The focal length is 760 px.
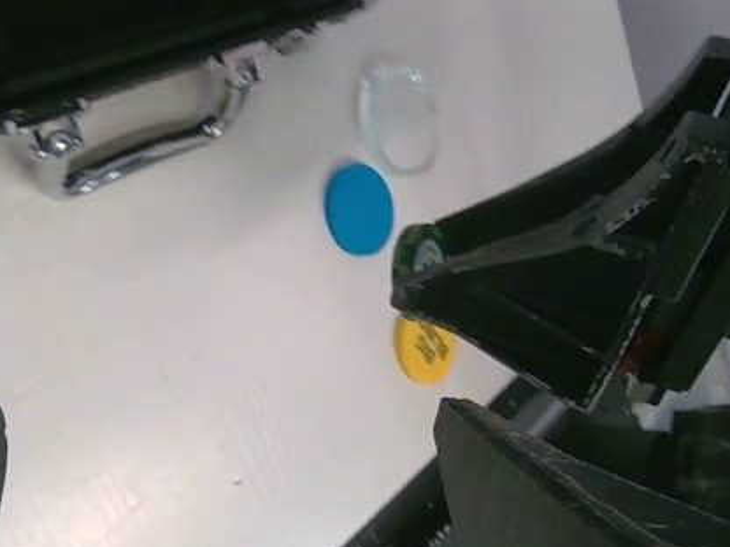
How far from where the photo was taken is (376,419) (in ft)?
1.392

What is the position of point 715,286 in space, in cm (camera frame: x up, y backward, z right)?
(-0.4, -23.6, 9.8)

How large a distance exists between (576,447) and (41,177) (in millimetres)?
392

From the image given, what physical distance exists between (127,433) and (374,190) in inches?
7.81

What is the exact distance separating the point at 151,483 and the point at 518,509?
0.240 metres

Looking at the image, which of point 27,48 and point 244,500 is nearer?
point 27,48

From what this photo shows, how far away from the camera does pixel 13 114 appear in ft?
0.790

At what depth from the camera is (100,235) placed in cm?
30.5

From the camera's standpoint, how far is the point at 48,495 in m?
0.277

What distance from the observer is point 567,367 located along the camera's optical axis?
0.271m

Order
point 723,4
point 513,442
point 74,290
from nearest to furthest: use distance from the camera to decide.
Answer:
point 513,442 → point 74,290 → point 723,4

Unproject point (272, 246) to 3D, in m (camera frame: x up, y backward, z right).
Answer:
(0.013, -0.376, -0.047)

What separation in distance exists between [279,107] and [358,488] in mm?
206

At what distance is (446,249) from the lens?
1.059 feet

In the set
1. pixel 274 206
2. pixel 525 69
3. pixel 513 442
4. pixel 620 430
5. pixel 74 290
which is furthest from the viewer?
pixel 525 69

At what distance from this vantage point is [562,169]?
0.981 feet

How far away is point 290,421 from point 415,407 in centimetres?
9.8

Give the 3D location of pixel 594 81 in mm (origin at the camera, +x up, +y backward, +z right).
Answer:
(149, -640, 174)

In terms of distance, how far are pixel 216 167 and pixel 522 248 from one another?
15.7cm

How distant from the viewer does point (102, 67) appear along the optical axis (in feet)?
0.886

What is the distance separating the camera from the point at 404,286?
0.292m

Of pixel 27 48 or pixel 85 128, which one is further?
pixel 85 128

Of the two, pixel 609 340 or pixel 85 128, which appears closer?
pixel 609 340
